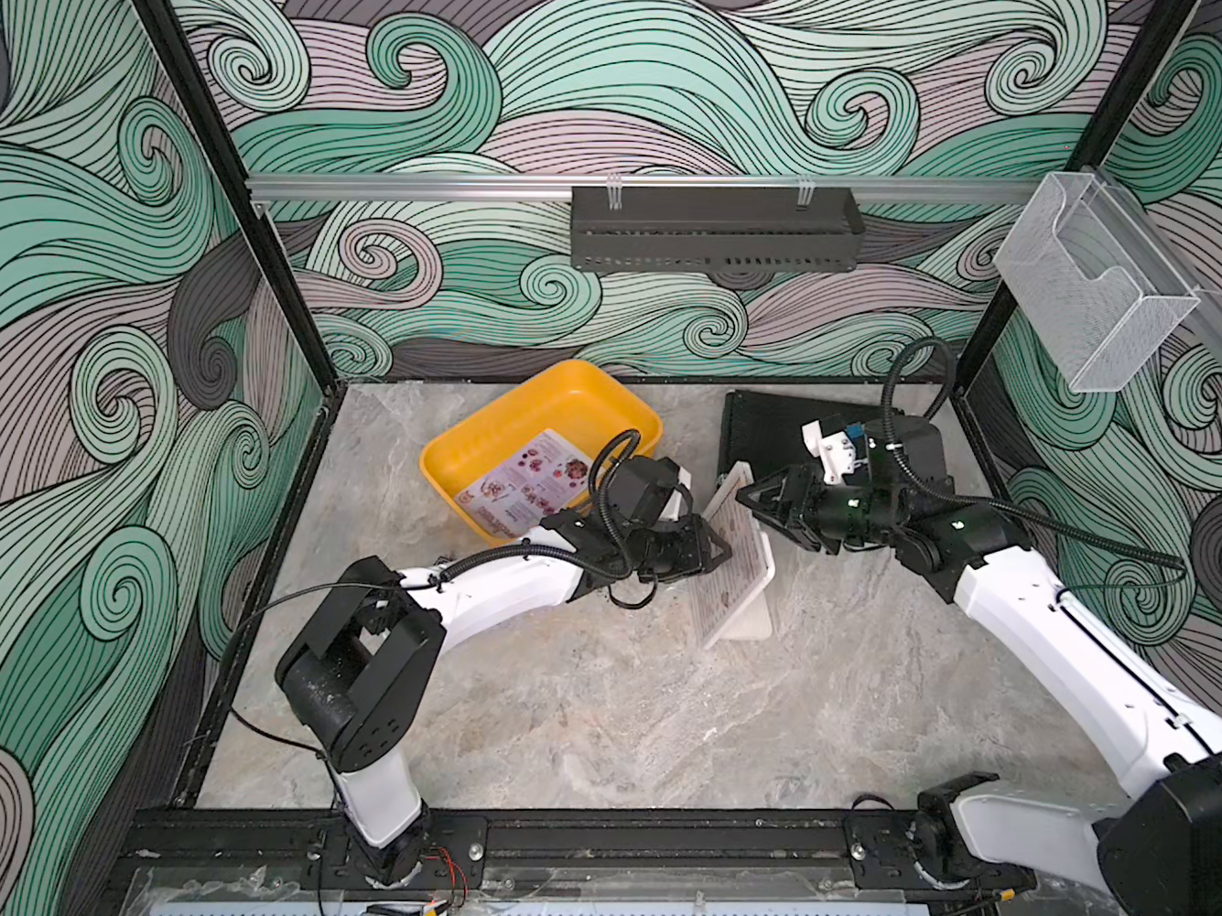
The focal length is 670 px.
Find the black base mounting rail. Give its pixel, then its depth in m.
(519, 844), 0.765 m
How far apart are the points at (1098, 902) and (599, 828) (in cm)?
54.5
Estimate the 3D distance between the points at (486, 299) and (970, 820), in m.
0.976
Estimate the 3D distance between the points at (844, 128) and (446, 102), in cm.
55.0
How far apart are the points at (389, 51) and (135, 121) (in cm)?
31.0
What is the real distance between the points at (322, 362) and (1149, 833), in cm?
124.1
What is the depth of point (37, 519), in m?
0.652
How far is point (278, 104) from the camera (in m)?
0.894
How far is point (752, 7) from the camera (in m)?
0.818
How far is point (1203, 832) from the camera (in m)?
0.381
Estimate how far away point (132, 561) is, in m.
0.781
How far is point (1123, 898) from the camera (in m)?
0.443
